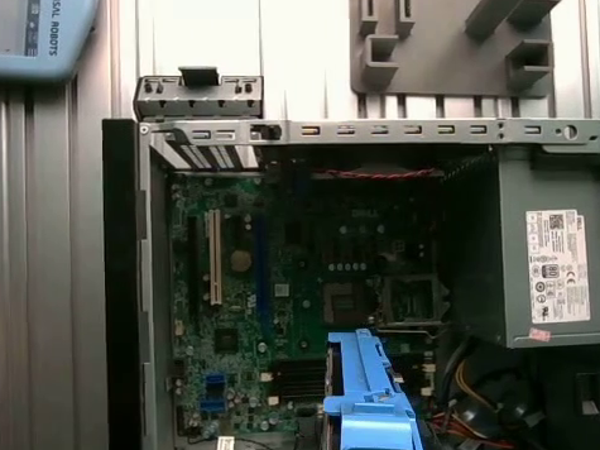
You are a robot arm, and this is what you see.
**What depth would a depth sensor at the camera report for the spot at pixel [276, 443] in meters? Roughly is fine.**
~0.46 m

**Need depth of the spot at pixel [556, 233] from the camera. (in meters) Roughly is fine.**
~0.33 m

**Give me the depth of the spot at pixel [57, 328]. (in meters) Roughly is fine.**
~0.48 m

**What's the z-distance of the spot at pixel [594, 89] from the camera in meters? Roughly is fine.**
~0.51 m

